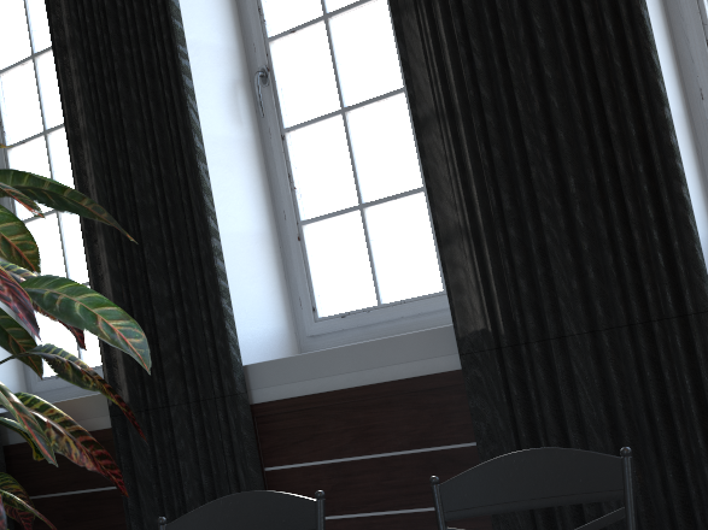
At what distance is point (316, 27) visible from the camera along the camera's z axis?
3.80 m

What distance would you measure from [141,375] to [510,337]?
4.69 ft

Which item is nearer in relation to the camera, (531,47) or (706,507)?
(706,507)

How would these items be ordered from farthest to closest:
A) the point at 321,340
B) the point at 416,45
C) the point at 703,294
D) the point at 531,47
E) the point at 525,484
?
1. the point at 321,340
2. the point at 416,45
3. the point at 531,47
4. the point at 703,294
5. the point at 525,484

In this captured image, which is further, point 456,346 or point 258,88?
point 258,88

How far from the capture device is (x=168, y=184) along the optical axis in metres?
3.63

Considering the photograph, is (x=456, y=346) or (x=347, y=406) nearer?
(x=456, y=346)

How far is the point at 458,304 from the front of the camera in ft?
9.92

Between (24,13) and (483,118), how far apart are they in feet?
8.54

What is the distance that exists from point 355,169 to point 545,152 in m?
0.99

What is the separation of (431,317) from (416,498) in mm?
628

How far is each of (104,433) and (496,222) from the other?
182 centimetres

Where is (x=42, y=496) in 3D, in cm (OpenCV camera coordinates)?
(-121, 90, 418)

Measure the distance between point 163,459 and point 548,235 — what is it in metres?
1.63

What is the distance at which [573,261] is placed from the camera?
111 inches

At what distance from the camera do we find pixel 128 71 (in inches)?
146

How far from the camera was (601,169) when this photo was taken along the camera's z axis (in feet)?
9.19

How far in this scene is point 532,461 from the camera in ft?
6.30

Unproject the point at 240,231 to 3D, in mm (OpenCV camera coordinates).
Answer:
(-397, -117, 3741)

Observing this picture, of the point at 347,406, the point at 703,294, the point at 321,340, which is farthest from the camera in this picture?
the point at 321,340

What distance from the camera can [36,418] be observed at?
348 centimetres

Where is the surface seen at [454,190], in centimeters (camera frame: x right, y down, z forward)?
(29, -21, 304)

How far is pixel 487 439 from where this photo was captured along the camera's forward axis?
2.99m
